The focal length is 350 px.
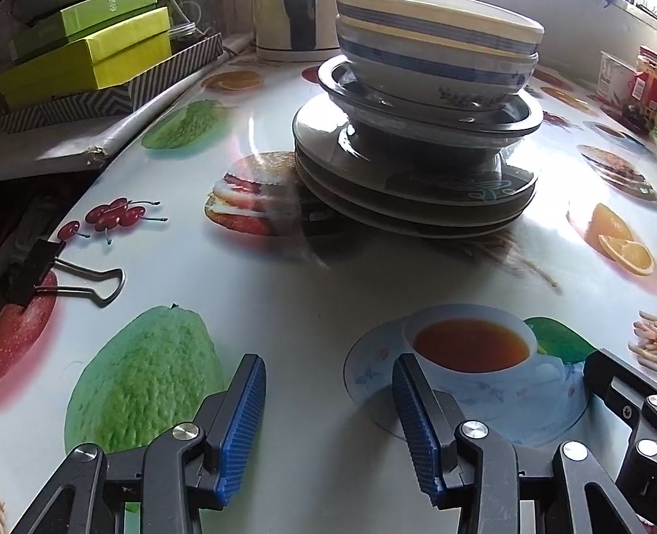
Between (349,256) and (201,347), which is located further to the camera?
(349,256)

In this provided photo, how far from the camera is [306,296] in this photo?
0.15 metres

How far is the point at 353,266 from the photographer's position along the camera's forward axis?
16.5 cm

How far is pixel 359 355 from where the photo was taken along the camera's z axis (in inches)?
5.31

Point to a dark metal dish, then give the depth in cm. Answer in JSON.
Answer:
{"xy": [425, 112], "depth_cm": 14.8}

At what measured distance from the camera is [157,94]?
13.61 inches

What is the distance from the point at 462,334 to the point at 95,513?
142 mm

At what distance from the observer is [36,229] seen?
20.47 inches

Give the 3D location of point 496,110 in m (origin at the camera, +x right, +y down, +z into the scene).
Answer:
(0.083, -0.078, 0.147)

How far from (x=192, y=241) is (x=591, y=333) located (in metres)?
0.21

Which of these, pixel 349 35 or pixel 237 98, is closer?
pixel 349 35

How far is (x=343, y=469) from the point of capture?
0.10m

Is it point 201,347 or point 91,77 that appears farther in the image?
point 91,77

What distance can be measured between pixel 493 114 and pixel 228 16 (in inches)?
25.72

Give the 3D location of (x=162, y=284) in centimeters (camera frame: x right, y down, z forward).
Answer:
(-8.2, 0.8, 15.9)

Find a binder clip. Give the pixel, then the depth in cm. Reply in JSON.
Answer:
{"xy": [44, 269], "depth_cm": 16.4}

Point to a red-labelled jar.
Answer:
(651, 86)

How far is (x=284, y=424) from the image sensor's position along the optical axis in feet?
0.38

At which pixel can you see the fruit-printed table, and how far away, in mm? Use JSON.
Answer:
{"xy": [306, 303], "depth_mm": 151}

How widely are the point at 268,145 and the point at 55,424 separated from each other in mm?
219

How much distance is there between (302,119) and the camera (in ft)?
0.64
